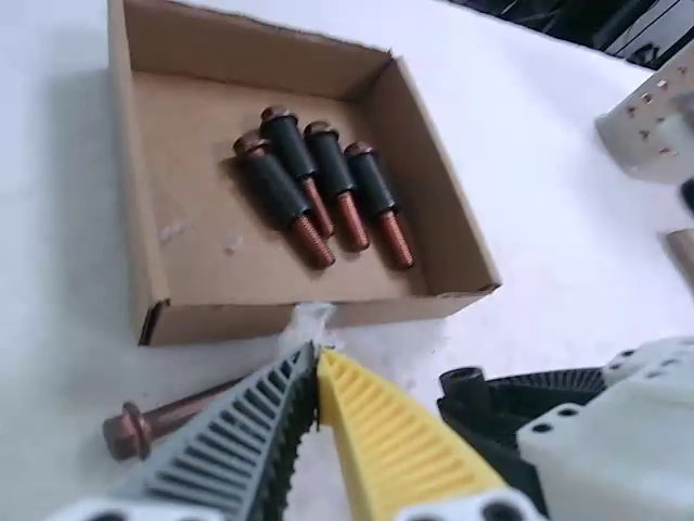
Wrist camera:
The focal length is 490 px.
1. How much farther into the scene does the spot at (685, 78) lie than the spot at (154, 256), in centimetres?
about 20.3 centimetres
2. the spot at (541, 177) vs the bolt at pixel (163, 418), which is further away
the spot at (541, 177)
3. More than 70 centimetres between the camera and the spot at (627, 190)? (yes/no)
no
